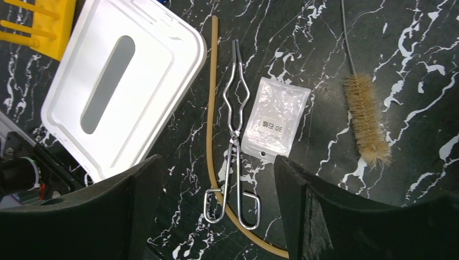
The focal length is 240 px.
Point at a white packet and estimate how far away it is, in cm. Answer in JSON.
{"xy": [281, 98], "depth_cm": 27.6}
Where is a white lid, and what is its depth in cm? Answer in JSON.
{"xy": [134, 58], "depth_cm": 33.0}
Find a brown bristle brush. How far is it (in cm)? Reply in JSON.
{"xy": [373, 147], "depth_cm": 23.0}
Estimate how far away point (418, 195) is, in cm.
23.9
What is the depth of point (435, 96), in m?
0.23
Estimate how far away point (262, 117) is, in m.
0.28
